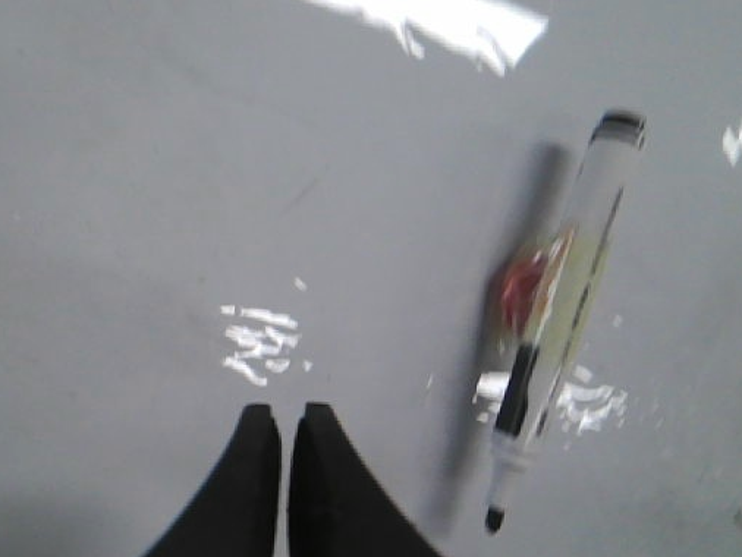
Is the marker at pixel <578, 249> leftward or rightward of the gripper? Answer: Right, I think.
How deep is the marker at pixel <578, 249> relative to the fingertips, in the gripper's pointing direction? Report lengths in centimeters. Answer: About 12.4 cm, forward only.
